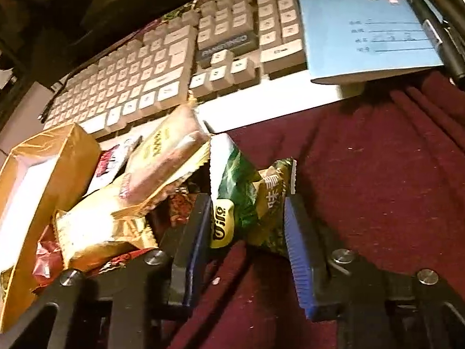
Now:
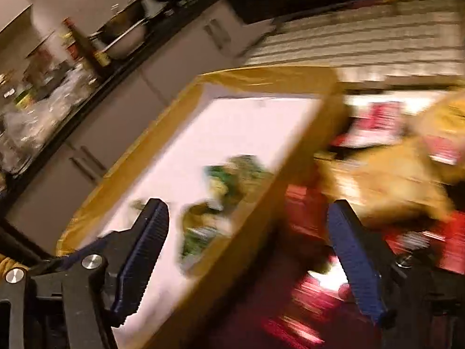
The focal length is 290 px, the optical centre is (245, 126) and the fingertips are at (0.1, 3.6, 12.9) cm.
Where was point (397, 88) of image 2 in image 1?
[133, 124]
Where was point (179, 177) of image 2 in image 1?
[7, 245]
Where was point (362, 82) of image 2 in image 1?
[105, 127]
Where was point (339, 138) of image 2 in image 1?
[86, 188]
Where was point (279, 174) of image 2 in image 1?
[27, 235]
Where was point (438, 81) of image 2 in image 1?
[161, 107]
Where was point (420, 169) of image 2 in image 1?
[118, 208]
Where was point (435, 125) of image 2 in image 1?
[138, 159]
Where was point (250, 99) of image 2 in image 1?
[46, 162]
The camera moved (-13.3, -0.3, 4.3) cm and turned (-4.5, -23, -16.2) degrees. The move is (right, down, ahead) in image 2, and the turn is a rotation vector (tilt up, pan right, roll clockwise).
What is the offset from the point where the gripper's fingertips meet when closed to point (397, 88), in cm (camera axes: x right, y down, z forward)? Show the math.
In image 1: (133, 124)
Lens distortion: too large to triangulate
Estimated depth ≈ 25.3 cm
Right of the camera ≈ 14.7 cm
Down from the camera ≈ -3.7 cm
From the fingertips = (right, down, depth) - fingertips = (14.7, -3.7, 25.3) - (0.1, 3.6, 12.9) = (14.6, -7.3, 12.4) cm
Between the fingers? no
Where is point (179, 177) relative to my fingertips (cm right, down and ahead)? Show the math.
In image 1: (7, 245)
Lens distortion: too large to triangulate
Estimated depth ≈ 33.3 cm
Right of the camera ≈ -7.9 cm
Down from the camera ≈ 6.0 cm
From the fingertips = (right, down, depth) - fingertips = (-7.9, 6.0, 33.3) - (0.1, 3.6, 12.9) = (-8.0, 2.4, 20.4) cm
Between the fingers? no
